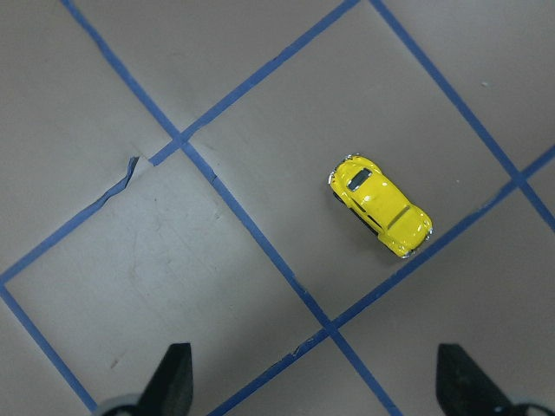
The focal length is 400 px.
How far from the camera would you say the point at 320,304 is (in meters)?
0.408

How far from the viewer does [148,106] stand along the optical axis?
40.5 cm

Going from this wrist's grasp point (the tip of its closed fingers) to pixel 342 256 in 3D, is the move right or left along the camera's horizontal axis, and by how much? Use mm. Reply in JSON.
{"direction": "right", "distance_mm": 51}

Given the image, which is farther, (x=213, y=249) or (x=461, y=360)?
(x=213, y=249)

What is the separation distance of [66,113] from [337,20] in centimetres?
28.8

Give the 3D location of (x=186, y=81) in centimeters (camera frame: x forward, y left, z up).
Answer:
(40.4, 9.3, 12.8)

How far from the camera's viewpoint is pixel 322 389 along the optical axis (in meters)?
0.409

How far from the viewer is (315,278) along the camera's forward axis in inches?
16.03

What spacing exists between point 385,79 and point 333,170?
10.4 centimetres

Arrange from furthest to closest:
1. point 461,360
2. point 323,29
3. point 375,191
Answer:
point 323,29, point 375,191, point 461,360

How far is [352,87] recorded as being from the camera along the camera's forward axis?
1.320ft

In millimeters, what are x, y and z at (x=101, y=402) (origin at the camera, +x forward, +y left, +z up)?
(412, 183, -198)

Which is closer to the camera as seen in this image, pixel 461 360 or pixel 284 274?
pixel 461 360

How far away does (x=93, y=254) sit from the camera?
0.409 m

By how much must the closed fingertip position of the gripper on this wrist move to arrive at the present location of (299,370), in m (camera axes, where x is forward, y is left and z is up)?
(0.249, -0.008, -0.106)

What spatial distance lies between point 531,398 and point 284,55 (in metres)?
0.428

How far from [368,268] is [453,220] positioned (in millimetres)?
99

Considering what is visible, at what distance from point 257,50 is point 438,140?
0.664 ft

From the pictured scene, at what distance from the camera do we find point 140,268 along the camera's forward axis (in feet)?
1.340

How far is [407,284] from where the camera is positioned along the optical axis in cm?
40.7

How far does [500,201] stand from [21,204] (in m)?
0.485

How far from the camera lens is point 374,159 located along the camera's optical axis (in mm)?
404

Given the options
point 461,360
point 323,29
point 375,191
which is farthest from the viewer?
point 323,29

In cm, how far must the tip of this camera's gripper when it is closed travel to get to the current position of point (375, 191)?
23.5

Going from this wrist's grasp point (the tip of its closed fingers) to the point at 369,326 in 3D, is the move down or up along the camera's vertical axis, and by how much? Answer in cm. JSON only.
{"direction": "down", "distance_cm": 6.1}

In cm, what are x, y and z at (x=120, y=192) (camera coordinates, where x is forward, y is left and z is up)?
(40.7, 16.1, 1.7)

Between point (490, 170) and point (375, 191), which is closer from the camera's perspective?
point (375, 191)
